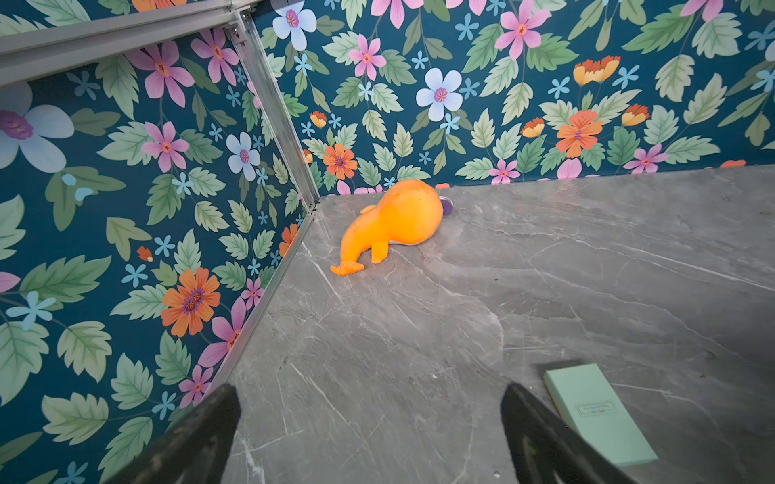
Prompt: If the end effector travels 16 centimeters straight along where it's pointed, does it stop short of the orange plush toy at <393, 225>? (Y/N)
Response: Y

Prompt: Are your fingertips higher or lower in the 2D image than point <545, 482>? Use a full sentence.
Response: The fingertips are higher in the 2D image.

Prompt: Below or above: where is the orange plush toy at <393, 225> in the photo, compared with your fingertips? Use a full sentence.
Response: In the photo, the orange plush toy at <393, 225> is above the fingertips.

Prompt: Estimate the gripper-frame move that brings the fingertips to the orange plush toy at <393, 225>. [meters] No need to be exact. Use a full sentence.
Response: Shift 0.03 meters to the right, 0.10 meters down and 0.37 meters forward.

